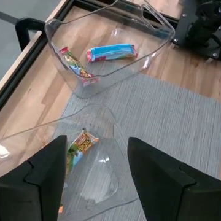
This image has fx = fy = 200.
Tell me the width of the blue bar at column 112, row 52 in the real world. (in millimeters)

37 mm

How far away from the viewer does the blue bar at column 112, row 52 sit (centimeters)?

50.7 cm

